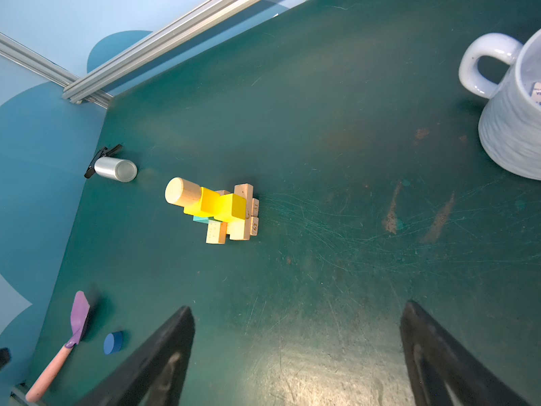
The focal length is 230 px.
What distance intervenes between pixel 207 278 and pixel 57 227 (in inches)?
21.04

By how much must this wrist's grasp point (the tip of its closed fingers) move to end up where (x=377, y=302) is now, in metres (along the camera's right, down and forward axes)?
(0.108, 0.056, 0.146)

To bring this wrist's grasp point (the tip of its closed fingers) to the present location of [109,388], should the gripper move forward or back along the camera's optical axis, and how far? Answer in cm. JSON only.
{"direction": "back", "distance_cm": 3.0}

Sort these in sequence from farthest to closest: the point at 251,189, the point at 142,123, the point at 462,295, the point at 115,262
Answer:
the point at 142,123
the point at 115,262
the point at 251,189
the point at 462,295

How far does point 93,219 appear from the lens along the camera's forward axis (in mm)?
622

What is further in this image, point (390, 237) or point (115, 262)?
point (115, 262)

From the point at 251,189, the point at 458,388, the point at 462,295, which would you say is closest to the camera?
the point at 458,388

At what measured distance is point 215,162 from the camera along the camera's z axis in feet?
1.412

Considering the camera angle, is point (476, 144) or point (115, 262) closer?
point (476, 144)

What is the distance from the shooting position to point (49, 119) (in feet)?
2.189

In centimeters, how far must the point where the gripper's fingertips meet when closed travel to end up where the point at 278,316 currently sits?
22.4

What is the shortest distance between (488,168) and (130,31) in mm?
717

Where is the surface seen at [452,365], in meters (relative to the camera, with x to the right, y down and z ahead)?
(0.055, 0.045, 0.067)

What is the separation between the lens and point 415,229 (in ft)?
0.775

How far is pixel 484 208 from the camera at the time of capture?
20.7 centimetres

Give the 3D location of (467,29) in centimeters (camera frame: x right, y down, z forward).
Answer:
(24.1, -19.8, 24.3)

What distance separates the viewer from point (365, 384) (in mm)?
237

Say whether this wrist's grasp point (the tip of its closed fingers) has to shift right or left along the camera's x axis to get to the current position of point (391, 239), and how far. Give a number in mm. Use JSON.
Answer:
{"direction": "right", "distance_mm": 128}

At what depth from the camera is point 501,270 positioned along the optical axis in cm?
19.3

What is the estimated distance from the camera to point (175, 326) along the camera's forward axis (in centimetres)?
9.2

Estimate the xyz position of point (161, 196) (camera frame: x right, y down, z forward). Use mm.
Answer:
(-220, -15, 492)

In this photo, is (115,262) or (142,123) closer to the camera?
(115,262)

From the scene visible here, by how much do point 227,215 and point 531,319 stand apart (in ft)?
1.026

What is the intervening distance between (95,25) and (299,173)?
0.590 meters

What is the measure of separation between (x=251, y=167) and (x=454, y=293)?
301 mm

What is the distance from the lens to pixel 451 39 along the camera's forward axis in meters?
0.251

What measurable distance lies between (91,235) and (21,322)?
235 mm
